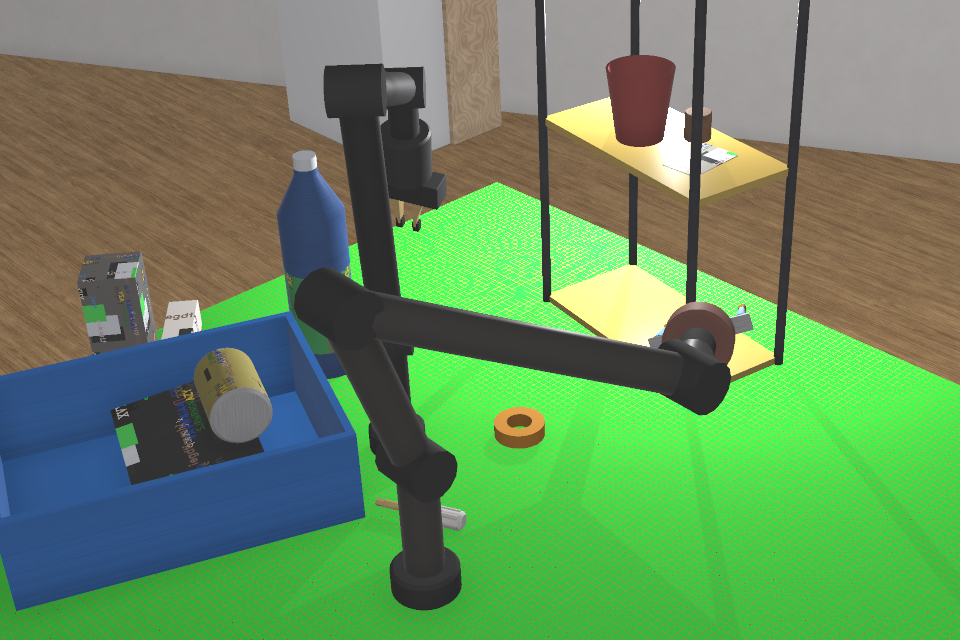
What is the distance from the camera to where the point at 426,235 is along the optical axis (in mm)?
2299

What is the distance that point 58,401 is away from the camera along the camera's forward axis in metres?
1.81

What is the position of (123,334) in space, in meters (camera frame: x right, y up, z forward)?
(-0.462, -0.019, 1.874)

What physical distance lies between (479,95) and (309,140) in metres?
0.58

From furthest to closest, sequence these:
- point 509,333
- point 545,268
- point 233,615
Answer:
point 545,268 > point 233,615 > point 509,333

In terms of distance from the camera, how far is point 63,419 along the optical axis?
1.82m

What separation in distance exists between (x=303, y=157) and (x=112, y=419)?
415 millimetres

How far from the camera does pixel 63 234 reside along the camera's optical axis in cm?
423.6

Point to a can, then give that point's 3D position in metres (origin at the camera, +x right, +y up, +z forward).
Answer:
(232, 395), at (-0.284, -0.087, 1.659)

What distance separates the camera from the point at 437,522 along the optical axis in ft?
4.99

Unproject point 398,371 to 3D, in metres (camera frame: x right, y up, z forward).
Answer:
(-0.098, -0.062, 1.736)

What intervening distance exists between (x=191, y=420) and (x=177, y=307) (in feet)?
1.10

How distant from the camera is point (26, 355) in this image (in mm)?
3666

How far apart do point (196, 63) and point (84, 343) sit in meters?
1.84

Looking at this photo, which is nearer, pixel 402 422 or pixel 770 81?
pixel 402 422

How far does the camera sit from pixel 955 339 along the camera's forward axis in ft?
11.60

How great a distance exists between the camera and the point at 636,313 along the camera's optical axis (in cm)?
204.5

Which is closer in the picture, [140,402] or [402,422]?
[402,422]
